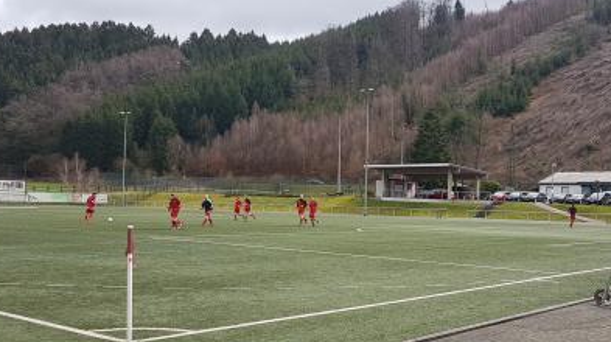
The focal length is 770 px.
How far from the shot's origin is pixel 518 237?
3182 centimetres

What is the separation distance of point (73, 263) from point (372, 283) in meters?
7.44

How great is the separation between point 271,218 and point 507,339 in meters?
40.8

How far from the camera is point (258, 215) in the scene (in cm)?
5619

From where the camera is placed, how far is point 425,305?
11900 millimetres

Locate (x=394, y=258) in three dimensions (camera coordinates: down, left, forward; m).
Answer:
(2.34, -2.36, 20.26)

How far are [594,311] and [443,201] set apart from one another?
60.4 metres

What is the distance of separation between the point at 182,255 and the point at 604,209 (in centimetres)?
4999

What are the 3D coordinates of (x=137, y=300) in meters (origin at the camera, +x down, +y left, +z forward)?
(2.02, 2.60, 12.18)

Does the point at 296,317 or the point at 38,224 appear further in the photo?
the point at 38,224

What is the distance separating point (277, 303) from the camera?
11.9m

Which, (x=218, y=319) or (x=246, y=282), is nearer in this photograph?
(x=218, y=319)

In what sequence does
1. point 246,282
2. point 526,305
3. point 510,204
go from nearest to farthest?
point 526,305 → point 246,282 → point 510,204

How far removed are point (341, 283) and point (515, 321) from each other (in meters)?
4.96

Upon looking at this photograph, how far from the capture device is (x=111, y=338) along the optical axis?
9052 mm

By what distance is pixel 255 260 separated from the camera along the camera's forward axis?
1941 centimetres

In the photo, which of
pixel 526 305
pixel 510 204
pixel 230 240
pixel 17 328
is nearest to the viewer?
pixel 17 328

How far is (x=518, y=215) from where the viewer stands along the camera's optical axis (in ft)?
193

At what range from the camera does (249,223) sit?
4164cm

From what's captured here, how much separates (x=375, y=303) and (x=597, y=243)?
784 inches

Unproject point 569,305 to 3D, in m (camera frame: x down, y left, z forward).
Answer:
(2.11, -4.13, 11.69)

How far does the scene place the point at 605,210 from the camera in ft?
199

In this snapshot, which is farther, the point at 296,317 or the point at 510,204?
the point at 510,204
